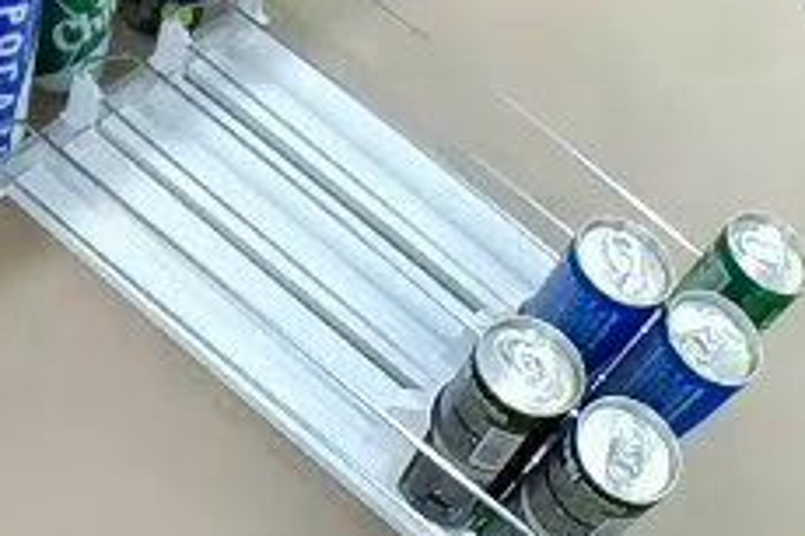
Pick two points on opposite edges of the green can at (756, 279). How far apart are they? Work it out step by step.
True span ≈ 4.9 cm
Edges: (714, 245), (790, 307)
Span in pixels = √((790 − 714)² + (307 − 245)²) = 98 px
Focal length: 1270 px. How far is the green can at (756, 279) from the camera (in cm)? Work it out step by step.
Depth = focal length × true span / span in pixels = 1270 × 4.9 / 98 = 63.5 cm
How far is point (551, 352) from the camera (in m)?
0.561
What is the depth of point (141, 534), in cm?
58.6
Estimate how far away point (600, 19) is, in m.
0.909
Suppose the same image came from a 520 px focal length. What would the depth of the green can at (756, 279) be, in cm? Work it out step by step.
Depth = focal length × true span / span in pixels = 520 × 4.9 / 98 = 26.0 cm
